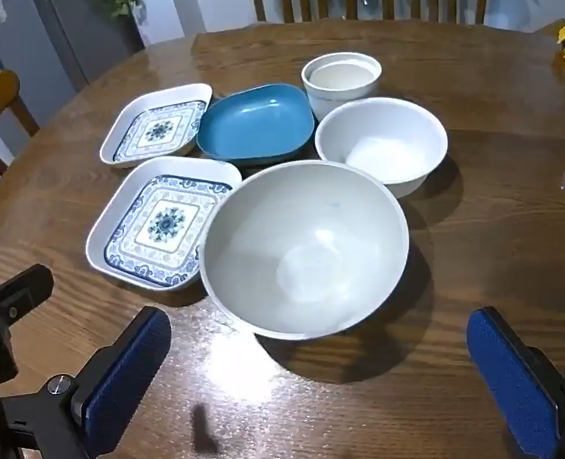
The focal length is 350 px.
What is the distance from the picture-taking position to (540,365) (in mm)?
69

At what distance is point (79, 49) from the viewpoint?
1.084 metres

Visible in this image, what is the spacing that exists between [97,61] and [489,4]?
5.328 ft

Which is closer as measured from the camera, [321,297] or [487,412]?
[487,412]

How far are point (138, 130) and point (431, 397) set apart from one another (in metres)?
0.466

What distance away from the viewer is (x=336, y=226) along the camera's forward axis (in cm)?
28.2

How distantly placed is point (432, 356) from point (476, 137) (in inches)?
9.72

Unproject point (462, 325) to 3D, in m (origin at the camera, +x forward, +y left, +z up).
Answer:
(0.229, -0.130, -0.073)

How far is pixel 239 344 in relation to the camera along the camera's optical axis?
25.7cm

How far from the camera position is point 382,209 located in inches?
9.67

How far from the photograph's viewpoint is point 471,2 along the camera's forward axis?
1029mm

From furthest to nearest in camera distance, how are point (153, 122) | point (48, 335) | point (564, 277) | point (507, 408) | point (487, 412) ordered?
point (153, 122) > point (48, 335) > point (564, 277) > point (487, 412) > point (507, 408)

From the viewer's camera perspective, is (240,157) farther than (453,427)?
Yes

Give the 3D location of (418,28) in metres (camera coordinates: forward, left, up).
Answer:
(0.510, -0.230, 0.349)

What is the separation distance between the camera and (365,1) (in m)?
1.160

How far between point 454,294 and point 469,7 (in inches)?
53.92

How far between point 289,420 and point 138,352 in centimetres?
16.0

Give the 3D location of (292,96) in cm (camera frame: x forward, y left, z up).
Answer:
(39.5, -1.0, 15.6)

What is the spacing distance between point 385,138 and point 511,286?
191 millimetres

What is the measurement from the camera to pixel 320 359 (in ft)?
0.785

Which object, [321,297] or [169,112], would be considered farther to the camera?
[169,112]

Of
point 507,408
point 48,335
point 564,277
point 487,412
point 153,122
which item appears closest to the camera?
point 507,408

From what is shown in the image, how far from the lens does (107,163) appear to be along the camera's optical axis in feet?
1.313
